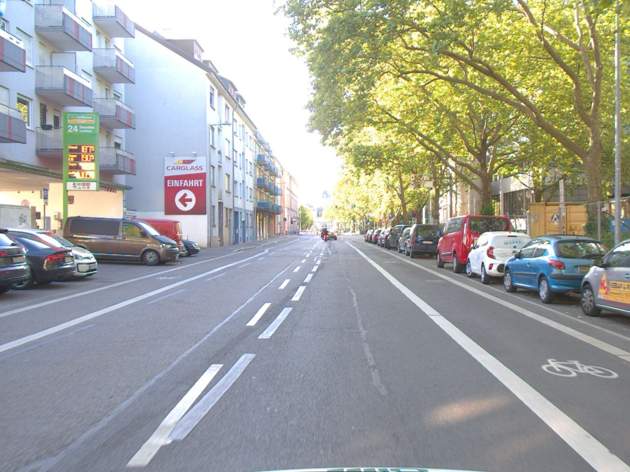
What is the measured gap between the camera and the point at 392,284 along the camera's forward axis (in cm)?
1618

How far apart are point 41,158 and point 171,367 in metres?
27.7

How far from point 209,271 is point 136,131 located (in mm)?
28576

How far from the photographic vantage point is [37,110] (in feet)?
102

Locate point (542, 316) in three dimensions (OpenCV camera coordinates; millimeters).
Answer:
(3937, 1322, 10842)

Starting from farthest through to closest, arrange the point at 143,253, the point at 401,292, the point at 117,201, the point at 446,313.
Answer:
the point at 117,201
the point at 143,253
the point at 401,292
the point at 446,313

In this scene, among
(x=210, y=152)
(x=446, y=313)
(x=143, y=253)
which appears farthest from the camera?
(x=210, y=152)

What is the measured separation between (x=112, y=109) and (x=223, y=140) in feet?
51.3

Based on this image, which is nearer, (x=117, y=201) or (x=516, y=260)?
(x=516, y=260)

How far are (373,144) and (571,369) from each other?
149 ft

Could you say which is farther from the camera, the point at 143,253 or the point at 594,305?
the point at 143,253

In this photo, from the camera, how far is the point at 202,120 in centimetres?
4650

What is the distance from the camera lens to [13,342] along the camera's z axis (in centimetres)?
892

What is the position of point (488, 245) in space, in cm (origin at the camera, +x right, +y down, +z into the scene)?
(504, 26, 1827)

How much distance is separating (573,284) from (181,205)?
121ft

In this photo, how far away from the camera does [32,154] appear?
100 feet

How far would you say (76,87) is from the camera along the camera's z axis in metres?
32.1

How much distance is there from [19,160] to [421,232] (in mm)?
19562

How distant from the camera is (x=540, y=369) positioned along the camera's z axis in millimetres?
6859

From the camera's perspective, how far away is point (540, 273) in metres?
14.1

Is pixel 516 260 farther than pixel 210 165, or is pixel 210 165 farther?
pixel 210 165

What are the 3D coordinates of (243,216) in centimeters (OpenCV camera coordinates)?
(-751, -197, 6734)

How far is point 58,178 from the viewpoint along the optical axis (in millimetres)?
35425
